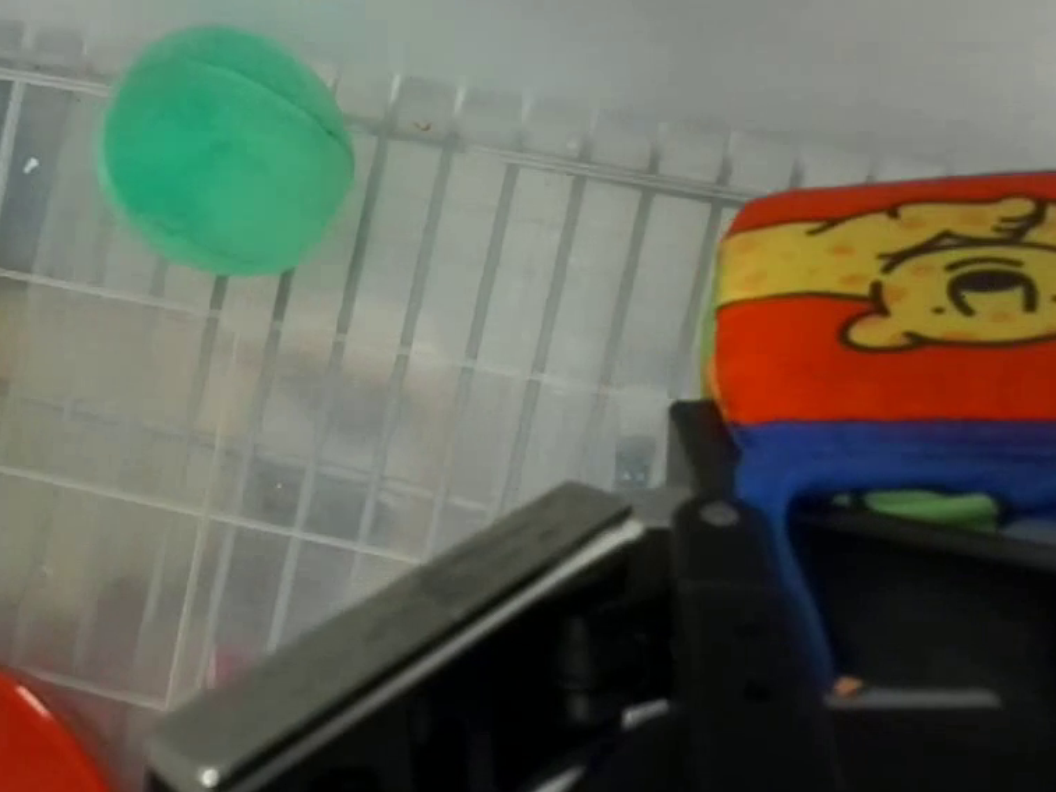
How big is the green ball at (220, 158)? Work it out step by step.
Actual size: about 6.1 cm
Opposite edges: (159, 251), (291, 54)
Size in the image = sqrt((291 - 159)^2 + (251 - 54)^2) = 237 px
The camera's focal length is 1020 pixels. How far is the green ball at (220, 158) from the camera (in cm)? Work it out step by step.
Depth = focal length * actual size / size in the image = 1020 * 6.1 / 237 = 26.3 cm
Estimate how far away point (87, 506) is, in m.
0.32
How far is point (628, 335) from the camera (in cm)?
29.2
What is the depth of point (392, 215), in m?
0.30
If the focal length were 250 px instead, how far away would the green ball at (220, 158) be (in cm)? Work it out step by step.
Depth = focal length * actual size / size in the image = 250 * 6.1 / 237 = 6.4 cm
